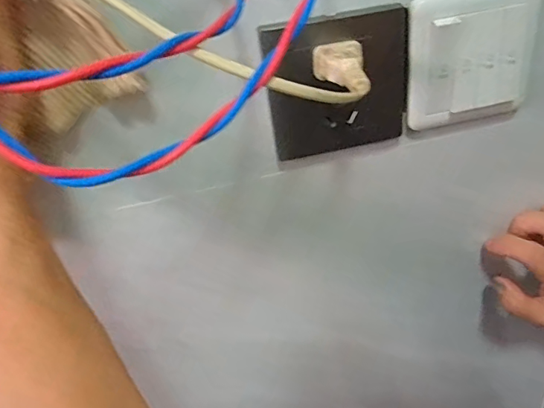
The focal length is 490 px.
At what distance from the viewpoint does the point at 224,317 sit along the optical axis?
0.41m

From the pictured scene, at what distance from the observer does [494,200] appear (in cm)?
38.3

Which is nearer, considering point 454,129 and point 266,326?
point 454,129

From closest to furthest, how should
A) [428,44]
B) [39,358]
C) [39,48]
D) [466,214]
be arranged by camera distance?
1. [39,358]
2. [39,48]
3. [428,44]
4. [466,214]

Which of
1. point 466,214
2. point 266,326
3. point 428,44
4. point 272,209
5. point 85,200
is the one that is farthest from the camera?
point 266,326

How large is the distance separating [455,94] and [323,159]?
0.10 meters

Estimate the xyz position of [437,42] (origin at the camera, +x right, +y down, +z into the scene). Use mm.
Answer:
(98, -96, 281)

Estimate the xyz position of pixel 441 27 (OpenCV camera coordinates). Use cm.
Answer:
(9.8, -10.3, 27.4)

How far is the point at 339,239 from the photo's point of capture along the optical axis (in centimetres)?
38.3

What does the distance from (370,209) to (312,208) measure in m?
0.05

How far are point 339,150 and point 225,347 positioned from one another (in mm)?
210

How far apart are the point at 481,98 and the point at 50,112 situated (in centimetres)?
25.8

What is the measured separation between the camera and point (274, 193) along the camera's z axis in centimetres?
34.0

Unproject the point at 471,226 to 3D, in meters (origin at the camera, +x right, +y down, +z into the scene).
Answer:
(0.167, 0.019, 0.398)

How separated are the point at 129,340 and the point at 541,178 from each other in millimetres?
350

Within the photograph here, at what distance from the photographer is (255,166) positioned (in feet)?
1.05

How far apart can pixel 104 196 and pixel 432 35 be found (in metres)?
0.22

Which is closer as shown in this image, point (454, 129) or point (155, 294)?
point (454, 129)

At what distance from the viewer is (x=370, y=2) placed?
0.894 ft

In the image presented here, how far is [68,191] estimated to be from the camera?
308mm

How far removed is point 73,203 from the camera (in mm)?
310

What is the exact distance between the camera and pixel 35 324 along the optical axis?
0.21m

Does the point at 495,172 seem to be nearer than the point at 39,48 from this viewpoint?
No
